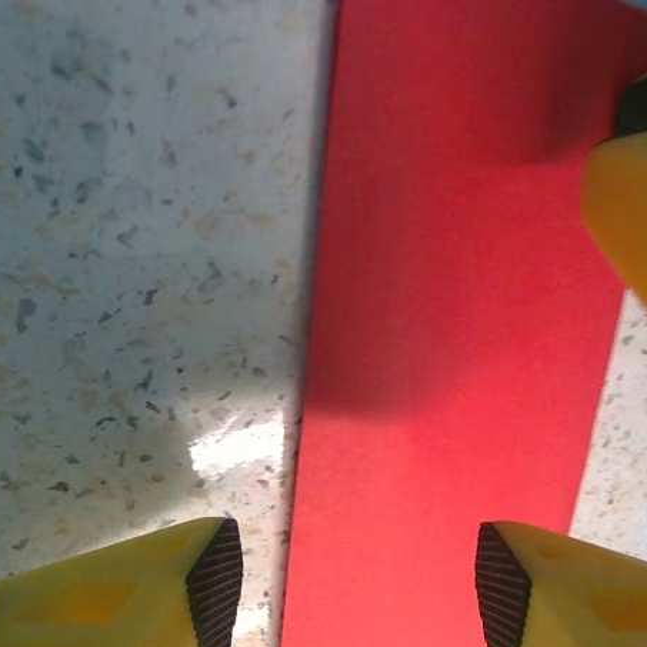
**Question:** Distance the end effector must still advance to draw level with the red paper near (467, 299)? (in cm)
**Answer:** 4.5 cm

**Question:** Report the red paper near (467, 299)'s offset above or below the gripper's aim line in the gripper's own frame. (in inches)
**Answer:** Up 1.0 in

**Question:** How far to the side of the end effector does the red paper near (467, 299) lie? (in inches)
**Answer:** Right 0.9 in

